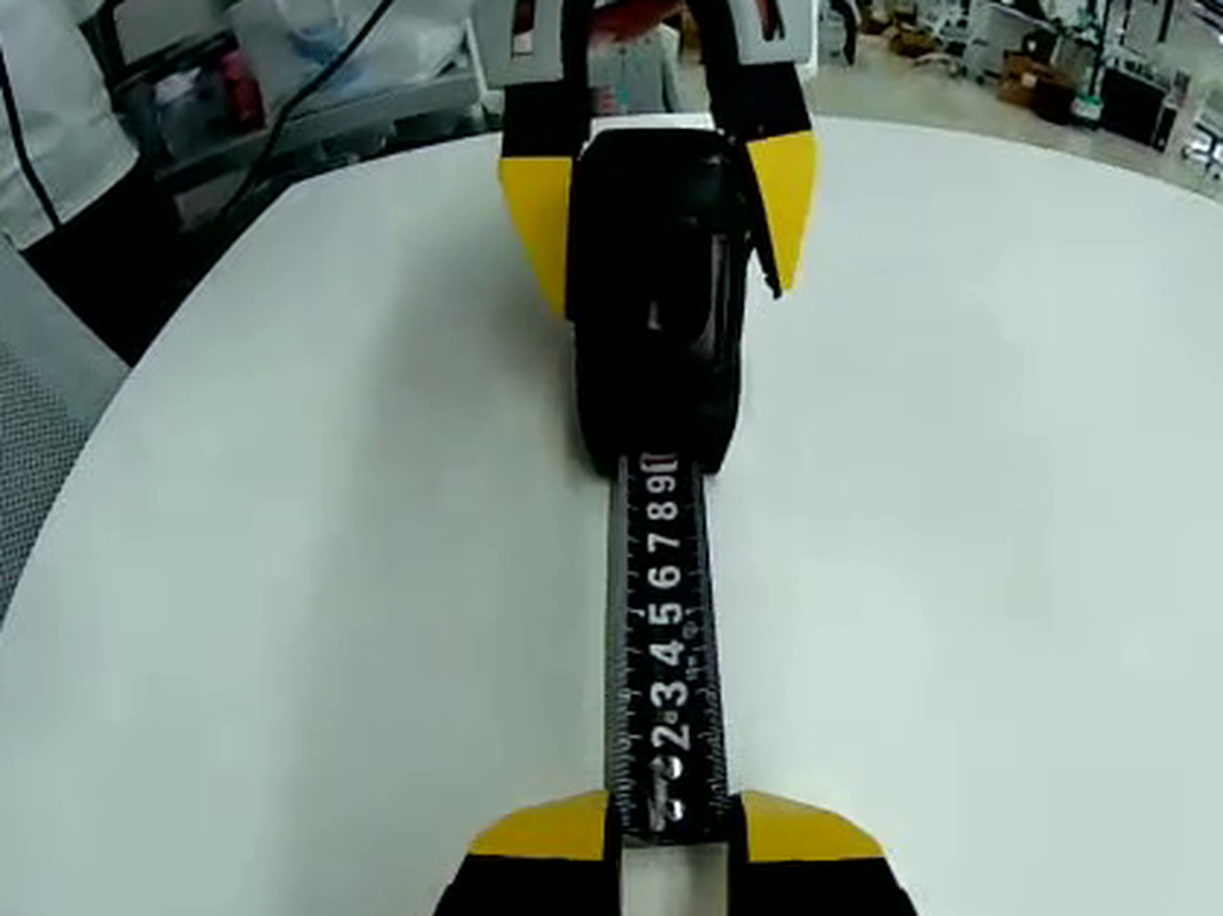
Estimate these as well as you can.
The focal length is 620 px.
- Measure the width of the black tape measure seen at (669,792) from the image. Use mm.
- About 23 millimeters.
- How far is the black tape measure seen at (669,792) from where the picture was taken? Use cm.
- About 11.2 centimeters.
